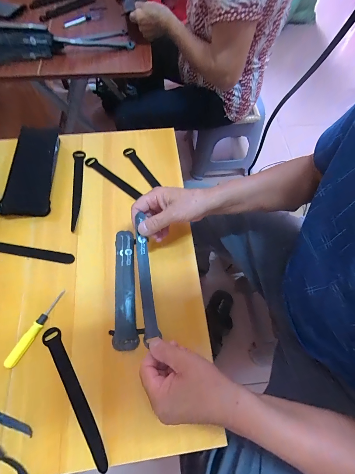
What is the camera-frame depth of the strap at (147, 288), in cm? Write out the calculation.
Opposite edges: (142, 212), (152, 338)
Actual span across the view ≈ 19.2 cm
Apparent span = √((152 − 142)² + (338 − 212)²) = 126 px
Focal length ≈ 220 px
Distance = focal length × actual span ÷ apparent span = 220 × 19.2 ÷ 126 = 33.5 cm
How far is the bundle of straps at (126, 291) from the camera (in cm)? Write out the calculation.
Opposite edges: (130, 231), (125, 350)
Actual span across the view ≈ 20.7 cm
Apparent span = √((130 − 125)² + (350 − 231)²) = 119 px
Distance = focal length × actual span ÷ apparent span = 220 × 20.7 ÷ 119 = 38.3 cm
